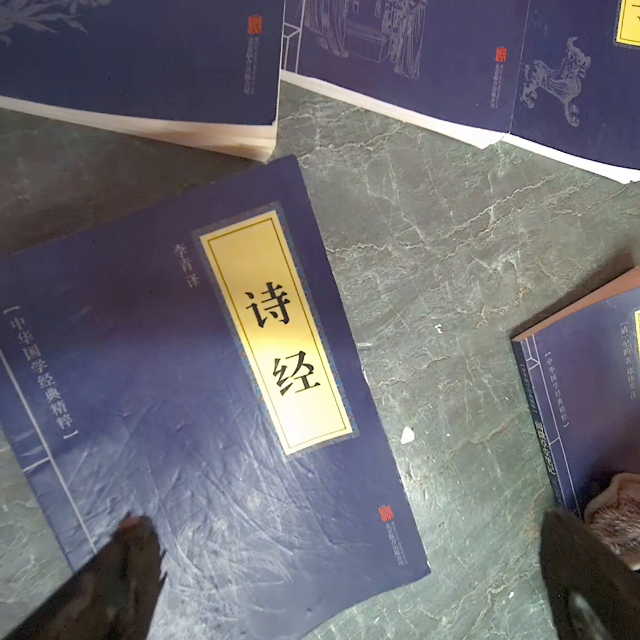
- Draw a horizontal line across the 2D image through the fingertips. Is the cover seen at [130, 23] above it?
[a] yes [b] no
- [a]
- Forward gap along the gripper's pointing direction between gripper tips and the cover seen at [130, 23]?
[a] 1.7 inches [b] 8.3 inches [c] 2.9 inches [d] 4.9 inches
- [d]
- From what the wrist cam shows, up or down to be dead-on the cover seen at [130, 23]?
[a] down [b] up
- [b]
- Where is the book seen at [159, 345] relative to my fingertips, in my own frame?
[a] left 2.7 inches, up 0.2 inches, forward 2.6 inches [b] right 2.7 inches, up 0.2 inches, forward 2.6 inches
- [a]
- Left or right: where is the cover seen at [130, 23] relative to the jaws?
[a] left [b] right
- [a]
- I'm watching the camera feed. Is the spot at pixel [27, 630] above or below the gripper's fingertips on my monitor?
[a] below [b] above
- [a]
